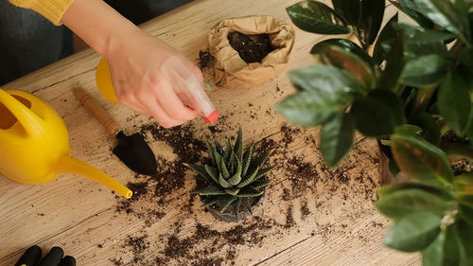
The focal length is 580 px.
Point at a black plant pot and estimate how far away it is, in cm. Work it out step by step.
Location: (232, 215)
Opposite edges: (215, 217), (262, 200)
Size in the image = √((262 − 215)² + (217 − 200)²) = 50 px
Physical size ≈ 8.4 cm
Depth = focal length × physical size ÷ size in the image = 580 × 8.4 ÷ 50 = 97.4 cm
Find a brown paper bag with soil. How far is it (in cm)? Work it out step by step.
Location: (234, 60)
Opposite edges: (215, 63), (294, 33)
Size in the image = √((294 − 215)² + (63 − 33)²) = 85 px
Physical size ≈ 14.7 cm
Depth = focal length × physical size ÷ size in the image = 580 × 14.7 ÷ 85 = 100.3 cm
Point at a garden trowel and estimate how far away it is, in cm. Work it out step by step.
Location: (126, 143)
Opposite edges: (76, 89), (153, 172)
Size in the image = √((153 − 76)² + (172 − 89)²) = 113 px
Physical size ≈ 19.7 cm
Depth = focal length × physical size ÷ size in the image = 580 × 19.7 ÷ 113 = 101.1 cm
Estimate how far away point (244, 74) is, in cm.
99.0
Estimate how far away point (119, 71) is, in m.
0.931
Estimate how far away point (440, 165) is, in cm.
64.6
